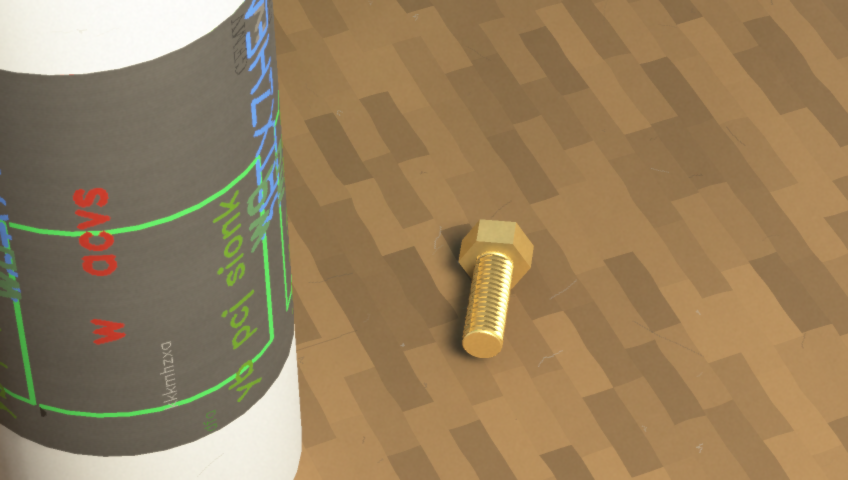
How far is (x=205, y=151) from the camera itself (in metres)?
0.56

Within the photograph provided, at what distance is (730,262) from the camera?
0.70 metres

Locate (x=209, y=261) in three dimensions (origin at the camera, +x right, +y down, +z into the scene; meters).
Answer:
(-0.044, 0.004, 0.576)

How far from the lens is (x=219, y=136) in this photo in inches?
21.90

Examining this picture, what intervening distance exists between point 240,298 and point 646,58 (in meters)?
0.20

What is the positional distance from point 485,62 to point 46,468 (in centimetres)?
20.0

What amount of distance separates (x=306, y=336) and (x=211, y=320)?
0.10 m

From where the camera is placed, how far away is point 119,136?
1.777 ft

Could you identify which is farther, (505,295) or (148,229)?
(505,295)

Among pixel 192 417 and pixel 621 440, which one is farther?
pixel 621 440

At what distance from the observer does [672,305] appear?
692 mm

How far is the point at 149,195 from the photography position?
555 millimetres

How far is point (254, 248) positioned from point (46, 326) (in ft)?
0.15

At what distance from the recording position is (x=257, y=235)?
0.59 meters

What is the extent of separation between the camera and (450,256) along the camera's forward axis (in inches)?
27.76

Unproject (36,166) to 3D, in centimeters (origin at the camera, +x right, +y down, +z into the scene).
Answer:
(-7.6, -1.4, 54.7)

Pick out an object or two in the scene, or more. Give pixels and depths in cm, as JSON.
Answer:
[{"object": "bolt", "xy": [492, 281], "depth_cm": 68.2}]
